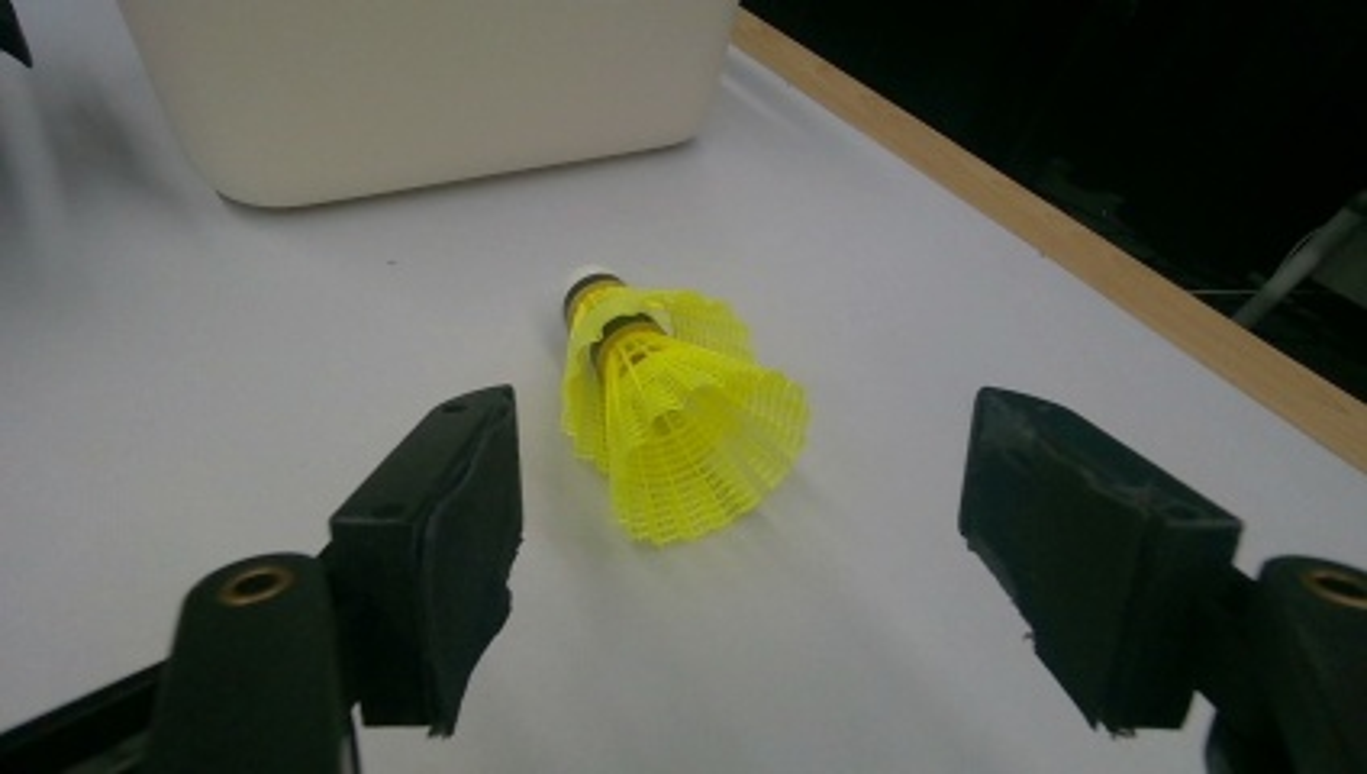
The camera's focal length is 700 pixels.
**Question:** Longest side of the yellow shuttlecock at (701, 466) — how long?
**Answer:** 96 mm.

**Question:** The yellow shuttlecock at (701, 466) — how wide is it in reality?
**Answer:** 64 mm.

